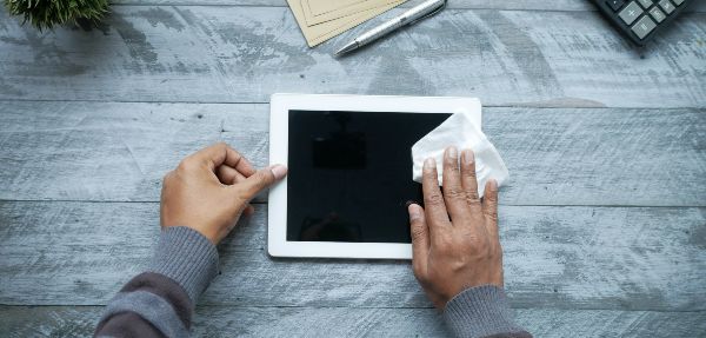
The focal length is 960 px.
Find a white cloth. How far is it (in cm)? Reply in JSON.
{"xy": [461, 140], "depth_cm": 108.7}
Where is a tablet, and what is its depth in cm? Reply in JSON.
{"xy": [347, 172], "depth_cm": 109.0}
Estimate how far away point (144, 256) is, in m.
1.09
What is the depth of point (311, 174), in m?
1.09
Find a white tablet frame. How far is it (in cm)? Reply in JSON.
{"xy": [281, 158], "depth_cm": 108.8}
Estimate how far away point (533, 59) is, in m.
1.12
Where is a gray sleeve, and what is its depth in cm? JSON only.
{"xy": [186, 259], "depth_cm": 102.9}
